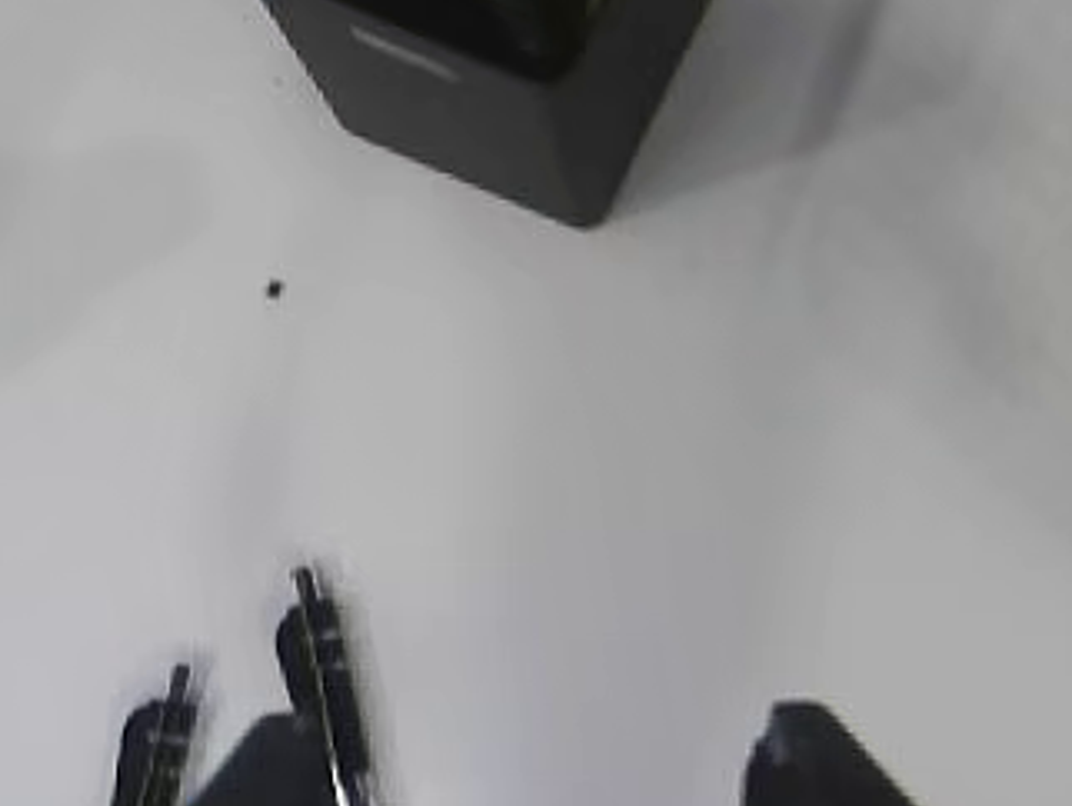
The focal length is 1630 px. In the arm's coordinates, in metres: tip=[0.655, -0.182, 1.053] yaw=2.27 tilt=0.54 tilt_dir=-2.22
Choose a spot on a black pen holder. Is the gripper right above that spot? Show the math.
Black pen holder: at (417, 68)
Where the gripper would land: (648, 628)
Error right in the image ≈ -0.042 m
Error up in the image ≈ 0.113 m
Image right, in the arm's axes = (cos(yaw), sin(yaw)) = (cos(2.27), sin(2.27)) = (-0.644, 0.765)
Image up, in the arm's axes = (-sin(yaw), cos(yaw)) = (-0.765, -0.644)
Move = error right × image right + error up × image up = -0.042 × (-0.644, 0.765) + 0.113 × (-0.765, -0.644) = (-0.059, -0.105) m
New position = tip + move = (0.655, -0.182) + (-0.059, -0.105) = (0.596, -0.287) m
Length of the move = √((-0.059)² + (-0.105)²) = 0.120 m
Lined up (within 0.02 m)? 0.120 ≥ 0.02, so no
